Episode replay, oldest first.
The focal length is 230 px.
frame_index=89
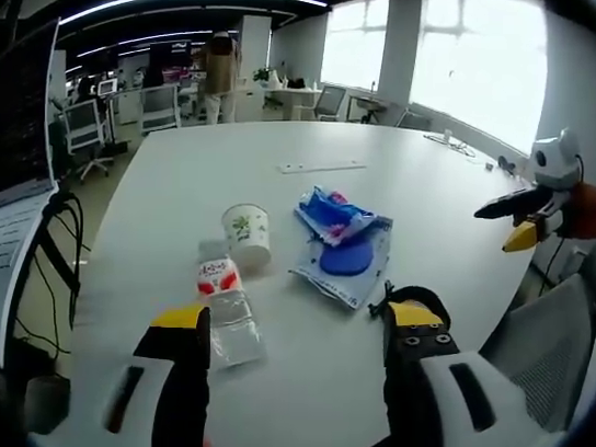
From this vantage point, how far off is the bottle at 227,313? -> 21 cm.
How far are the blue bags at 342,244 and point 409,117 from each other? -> 230 cm.
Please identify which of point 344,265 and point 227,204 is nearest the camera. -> Point 344,265.
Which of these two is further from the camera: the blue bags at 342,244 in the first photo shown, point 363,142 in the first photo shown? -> Point 363,142 in the first photo shown.
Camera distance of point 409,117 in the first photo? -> 204 cm.
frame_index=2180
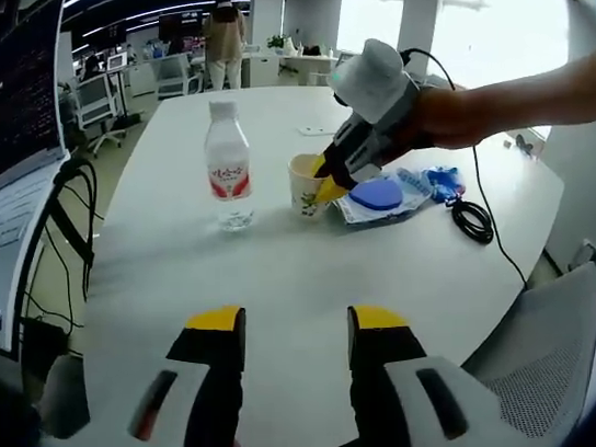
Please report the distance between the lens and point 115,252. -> 26 cm.
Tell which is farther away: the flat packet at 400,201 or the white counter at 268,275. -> The flat packet.
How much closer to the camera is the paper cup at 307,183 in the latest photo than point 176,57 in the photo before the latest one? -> 195 cm.
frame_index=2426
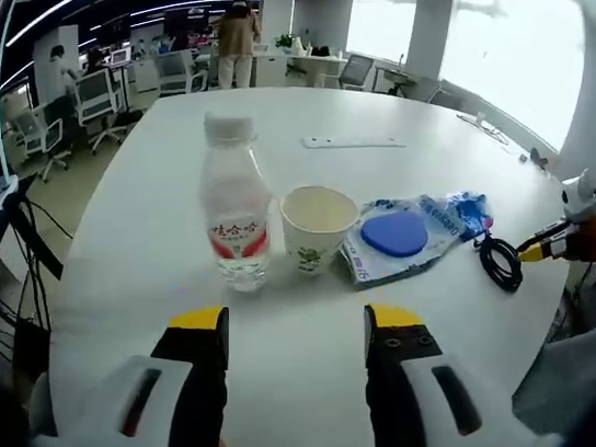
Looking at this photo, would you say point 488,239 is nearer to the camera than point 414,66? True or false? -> True.
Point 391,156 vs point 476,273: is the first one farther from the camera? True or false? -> True.
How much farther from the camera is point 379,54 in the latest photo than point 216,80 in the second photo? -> 62 cm.
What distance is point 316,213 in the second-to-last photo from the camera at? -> 32 cm.
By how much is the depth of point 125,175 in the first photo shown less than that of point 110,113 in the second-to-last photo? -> 118 cm.
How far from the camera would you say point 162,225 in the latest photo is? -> 28 cm.
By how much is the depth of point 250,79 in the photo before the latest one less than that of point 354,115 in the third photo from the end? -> 53 cm.
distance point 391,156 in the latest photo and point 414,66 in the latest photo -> 291 cm.
